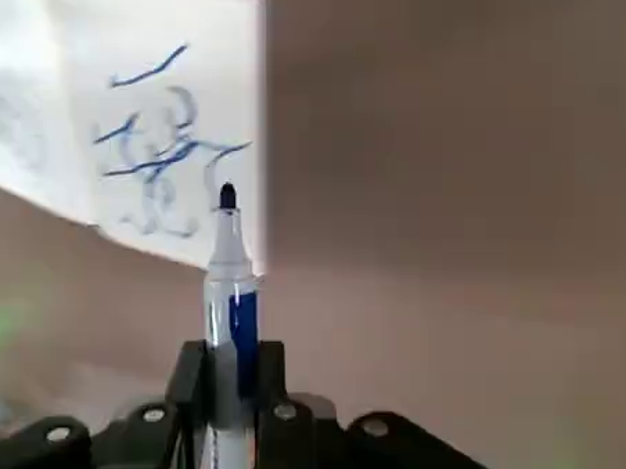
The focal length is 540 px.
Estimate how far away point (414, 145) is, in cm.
28.1
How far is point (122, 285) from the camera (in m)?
0.48
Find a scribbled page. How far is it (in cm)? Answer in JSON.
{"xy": [161, 54], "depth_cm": 30.4}
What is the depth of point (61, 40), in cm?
32.8
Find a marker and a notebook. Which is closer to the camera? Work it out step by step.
Marker: at (229, 284), depth ≈ 14.1 cm
Notebook: at (105, 86), depth ≈ 33.4 cm
Comparison: 14.1 < 33.4
Closer: marker
